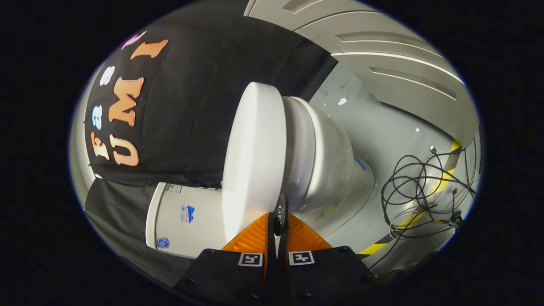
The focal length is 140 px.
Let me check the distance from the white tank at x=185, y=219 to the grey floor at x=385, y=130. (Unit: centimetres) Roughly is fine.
It comes to 80 cm.
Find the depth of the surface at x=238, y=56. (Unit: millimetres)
It's 627 mm away.
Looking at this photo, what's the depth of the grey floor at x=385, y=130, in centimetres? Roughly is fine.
37 cm or so.
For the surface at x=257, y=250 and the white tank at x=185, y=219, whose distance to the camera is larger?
Looks like the white tank at x=185, y=219.
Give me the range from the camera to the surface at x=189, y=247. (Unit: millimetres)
It's about 314 mm away.
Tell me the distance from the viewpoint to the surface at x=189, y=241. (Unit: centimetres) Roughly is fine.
The depth is 34 cm.
